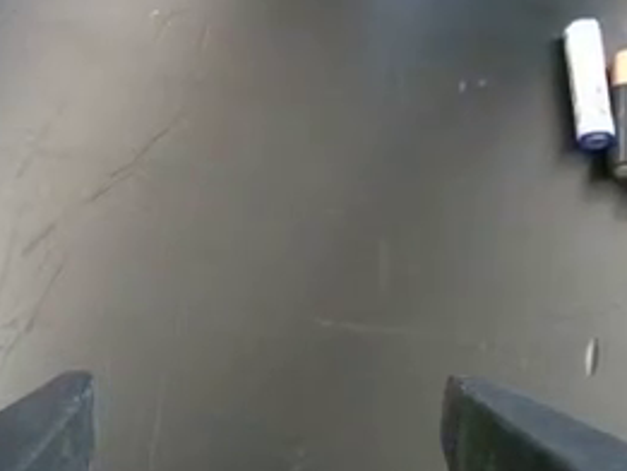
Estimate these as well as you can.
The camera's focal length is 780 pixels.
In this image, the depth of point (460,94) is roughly 24.6 centimeters.
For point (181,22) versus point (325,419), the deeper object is point (181,22).
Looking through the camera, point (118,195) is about 19.8 centimeters away.
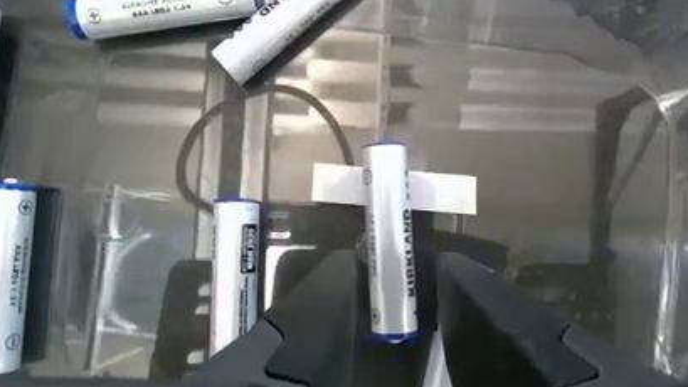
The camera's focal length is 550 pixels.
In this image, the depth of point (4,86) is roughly 13.5 centimeters.
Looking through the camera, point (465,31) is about 13.4 centimeters away.
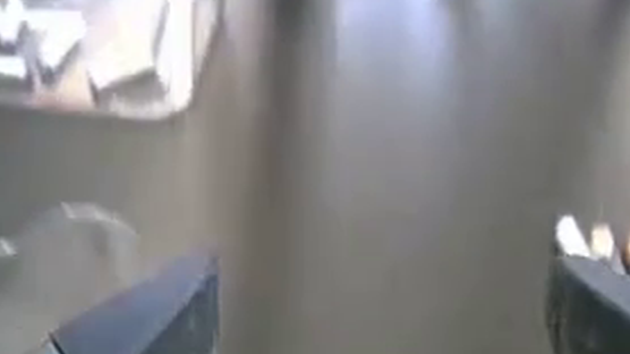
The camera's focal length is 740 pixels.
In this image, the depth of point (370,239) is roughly 38.5 centimeters.
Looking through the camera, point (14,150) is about 42.4 centimeters away.
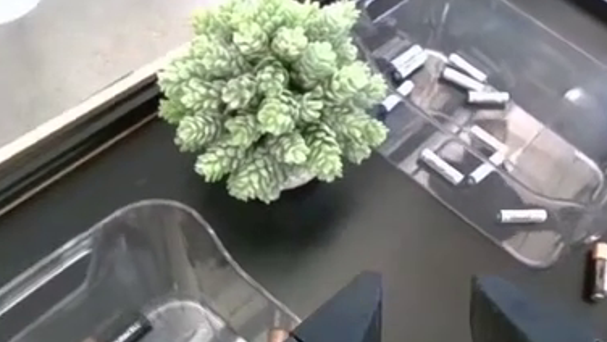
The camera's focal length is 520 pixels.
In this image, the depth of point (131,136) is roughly 43.9 centimeters.
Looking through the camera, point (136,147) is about 43.3 centimeters away.
